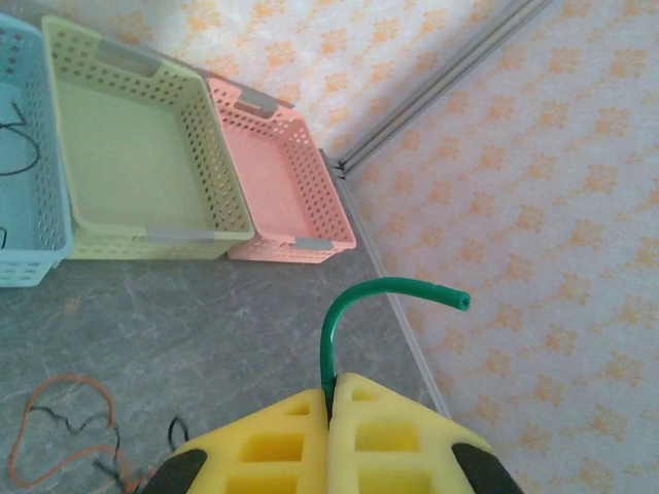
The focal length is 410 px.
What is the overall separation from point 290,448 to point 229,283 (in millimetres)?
500

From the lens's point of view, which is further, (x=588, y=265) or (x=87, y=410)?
(x=588, y=265)

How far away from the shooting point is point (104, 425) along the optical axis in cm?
37.4

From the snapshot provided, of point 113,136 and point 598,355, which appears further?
point 598,355

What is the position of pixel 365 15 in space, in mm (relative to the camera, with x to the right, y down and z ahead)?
(65, -375, 650)

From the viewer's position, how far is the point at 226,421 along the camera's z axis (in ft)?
1.492

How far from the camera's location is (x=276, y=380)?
0.529 meters

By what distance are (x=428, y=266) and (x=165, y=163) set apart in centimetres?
56.0

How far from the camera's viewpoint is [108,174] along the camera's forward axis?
0.506 metres

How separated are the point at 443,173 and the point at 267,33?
1.469 feet

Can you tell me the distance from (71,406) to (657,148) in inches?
33.05

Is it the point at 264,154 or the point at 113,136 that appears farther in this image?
the point at 264,154

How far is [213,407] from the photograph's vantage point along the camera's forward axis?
454mm

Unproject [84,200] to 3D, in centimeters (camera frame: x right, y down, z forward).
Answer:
(-27.7, -5.5, 46.6)

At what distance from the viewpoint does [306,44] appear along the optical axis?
0.659 meters

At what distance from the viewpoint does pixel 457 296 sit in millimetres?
78

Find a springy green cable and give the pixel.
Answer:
[353,291]

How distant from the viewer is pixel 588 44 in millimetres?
680
